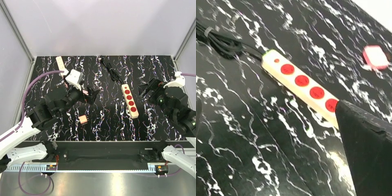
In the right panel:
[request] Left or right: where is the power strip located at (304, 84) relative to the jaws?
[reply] right
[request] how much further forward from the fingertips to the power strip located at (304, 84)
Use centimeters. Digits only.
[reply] 25.9
